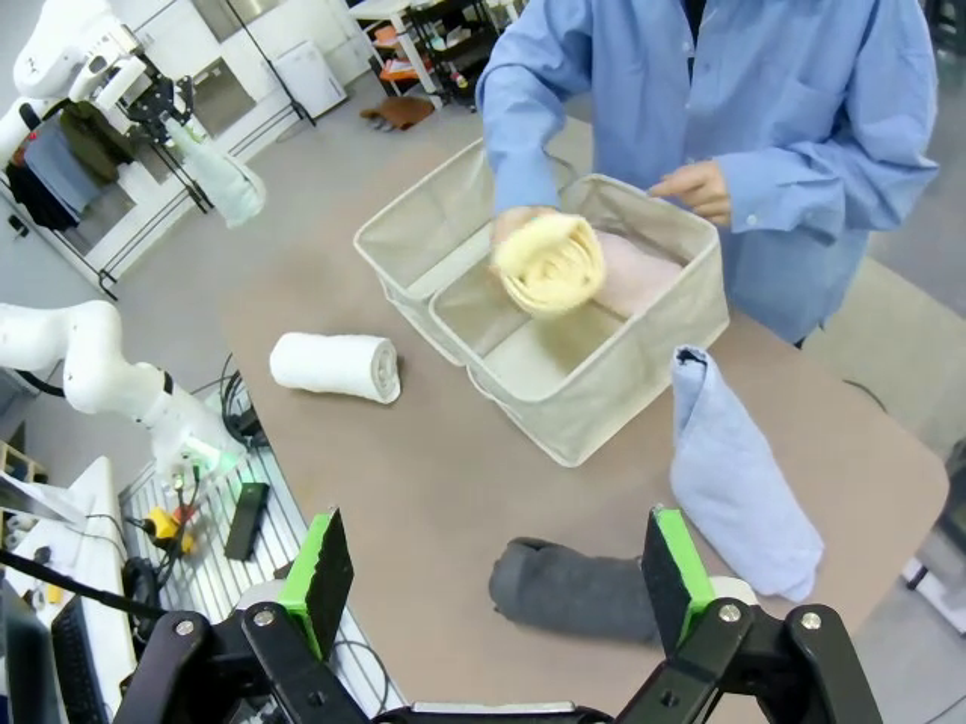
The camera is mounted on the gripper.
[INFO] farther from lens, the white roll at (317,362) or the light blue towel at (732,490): the white roll
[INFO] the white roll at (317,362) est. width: 8.3cm
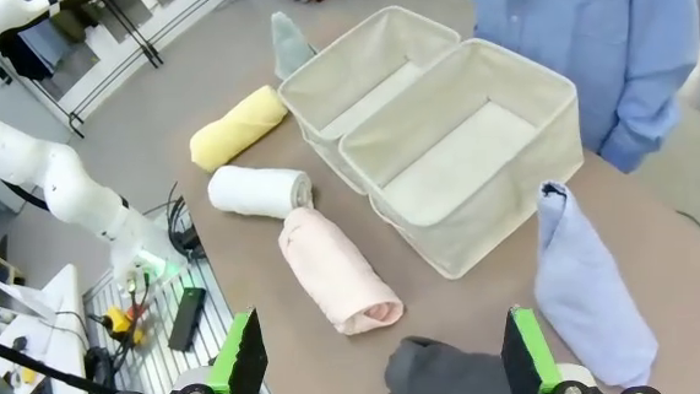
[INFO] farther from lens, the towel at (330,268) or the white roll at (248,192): the white roll
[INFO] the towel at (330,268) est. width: 9.1cm
